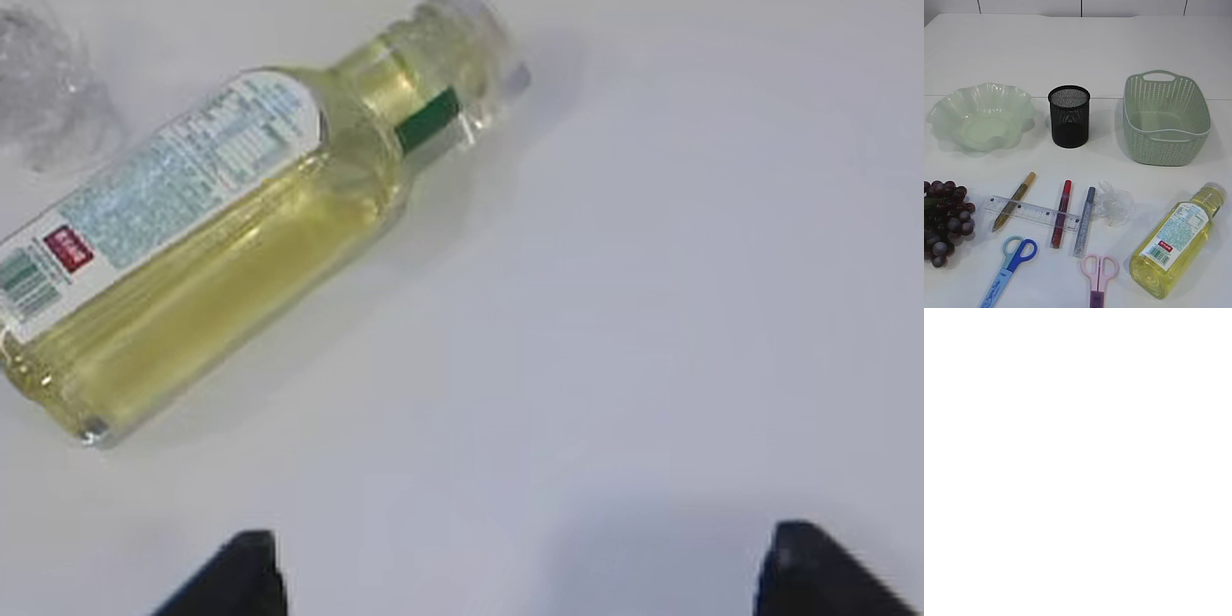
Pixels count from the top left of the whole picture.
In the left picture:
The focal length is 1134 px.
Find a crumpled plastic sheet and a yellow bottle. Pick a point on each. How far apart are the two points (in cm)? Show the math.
Crumpled plastic sheet: at (43, 68), depth ≈ 44.8 cm
Yellow bottle: at (232, 223), depth ≈ 35.8 cm
Gap in the image plane ≈ 11.9 cm
Depth gap = 44.8 − 35.8 = 9.0 cm
Distance = √(gap in the image plane² + depth gap²) = √(11.9² + 9.0²) = 14.9 cm
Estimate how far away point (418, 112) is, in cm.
39.6
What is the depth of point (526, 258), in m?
0.407
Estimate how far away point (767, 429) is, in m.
0.367
